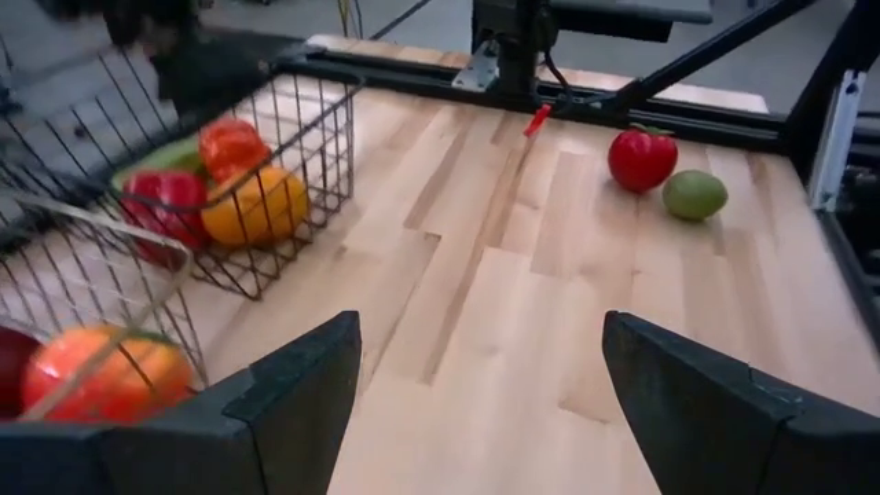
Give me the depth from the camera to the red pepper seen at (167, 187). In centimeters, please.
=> 38.0 cm
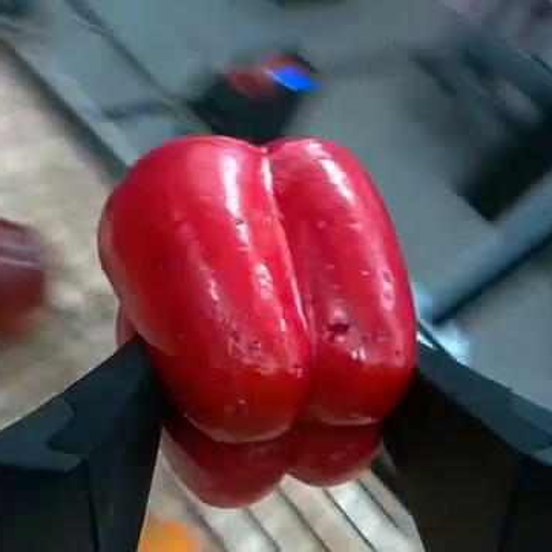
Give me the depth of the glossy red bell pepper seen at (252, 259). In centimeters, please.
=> 8.9 cm
